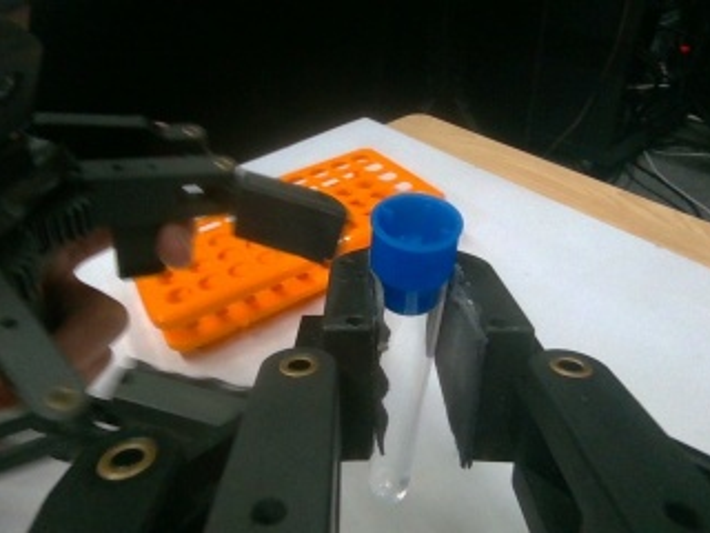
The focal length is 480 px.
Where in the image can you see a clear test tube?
(404, 376)

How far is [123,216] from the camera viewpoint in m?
0.150

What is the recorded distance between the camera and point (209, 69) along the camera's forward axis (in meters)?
1.088

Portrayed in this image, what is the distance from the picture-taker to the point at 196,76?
1070 mm

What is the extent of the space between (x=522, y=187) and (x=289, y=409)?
0.471 metres

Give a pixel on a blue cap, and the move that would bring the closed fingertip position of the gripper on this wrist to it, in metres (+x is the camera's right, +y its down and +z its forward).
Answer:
[418, 252], offset (-0.001, -0.008, -0.043)

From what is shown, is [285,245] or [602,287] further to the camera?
[602,287]

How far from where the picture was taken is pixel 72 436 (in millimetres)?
100

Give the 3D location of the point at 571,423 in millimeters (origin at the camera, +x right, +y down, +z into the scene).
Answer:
(26, 19, 58)

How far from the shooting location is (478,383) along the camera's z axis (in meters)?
0.076

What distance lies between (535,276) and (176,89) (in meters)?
0.940

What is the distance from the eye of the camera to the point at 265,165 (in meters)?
0.568

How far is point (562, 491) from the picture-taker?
65mm

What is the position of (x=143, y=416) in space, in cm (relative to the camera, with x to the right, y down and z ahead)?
(-4.6, 3.2, 10.4)

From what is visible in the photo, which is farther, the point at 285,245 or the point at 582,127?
the point at 582,127

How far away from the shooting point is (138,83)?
0.987 m

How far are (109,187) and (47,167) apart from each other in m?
0.018

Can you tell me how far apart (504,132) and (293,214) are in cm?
164.3

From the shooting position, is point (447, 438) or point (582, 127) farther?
point (582, 127)
